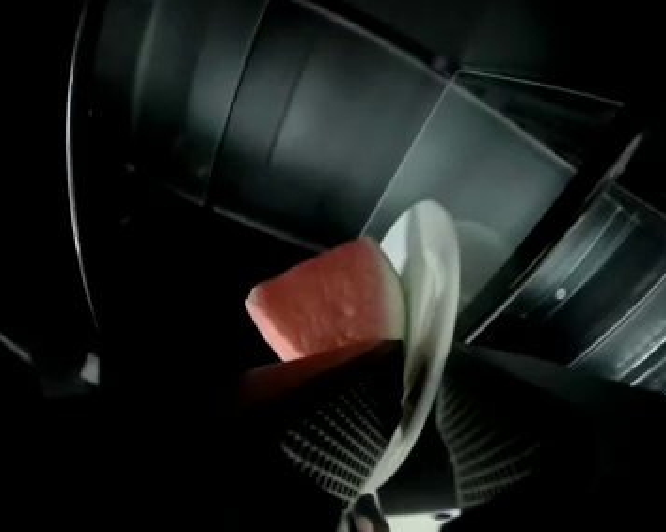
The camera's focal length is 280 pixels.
Input: please estimate depth for the spot at pixel [612, 367]
I need it in cm. Use a full sentence.
Output: From where the picture was taken, the spot at pixel [612, 367] is about 38.9cm away.
Input: between the spot at pixel [271, 358] and the spot at pixel [365, 469] which is further from camera
Use a full sentence.
Output: Of the spot at pixel [271, 358] and the spot at pixel [365, 469], the one farther from the camera is the spot at pixel [271, 358].
Input: The spot at pixel [271, 358] and the spot at pixel [375, 414]: distance in cm? Use a full sentence.
Output: Between the spot at pixel [271, 358] and the spot at pixel [375, 414], the distance is 24.6cm.
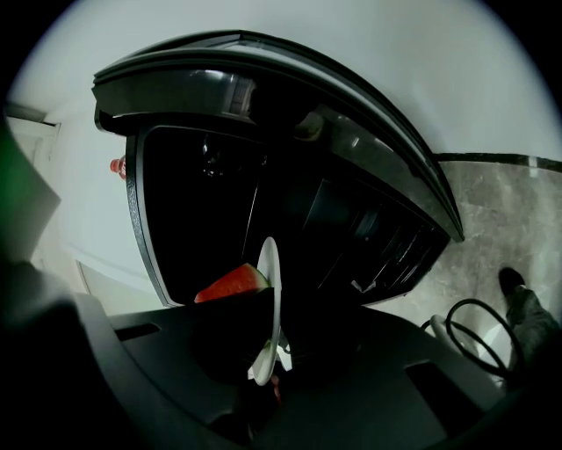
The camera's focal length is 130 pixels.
Input: please estimate depth for the spot at pixel [353, 282]
I need it in cm. Use a full sentence.
Output: From where the picture was taken, the spot at pixel [353, 282] is about 45.8cm away.
